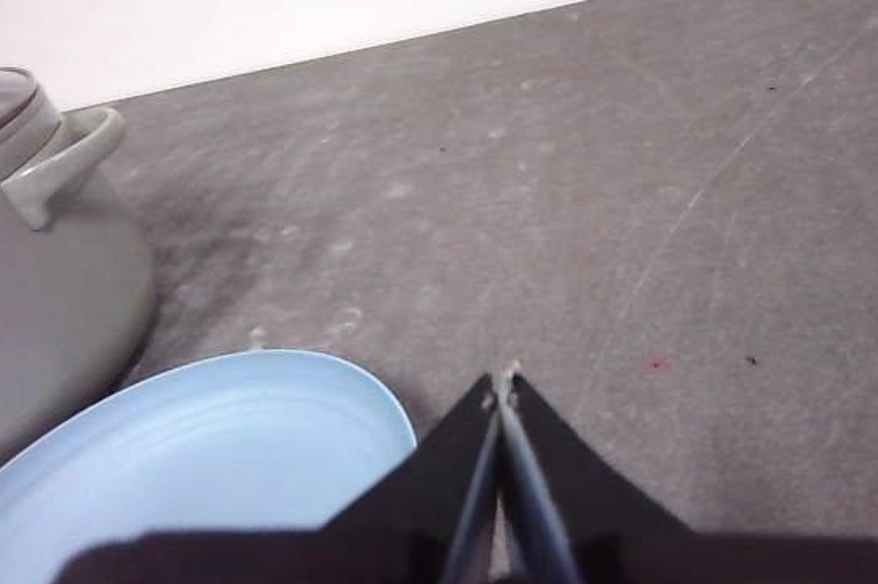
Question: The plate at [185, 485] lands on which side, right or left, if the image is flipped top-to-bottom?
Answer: left

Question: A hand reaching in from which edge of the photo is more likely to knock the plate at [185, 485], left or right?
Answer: left

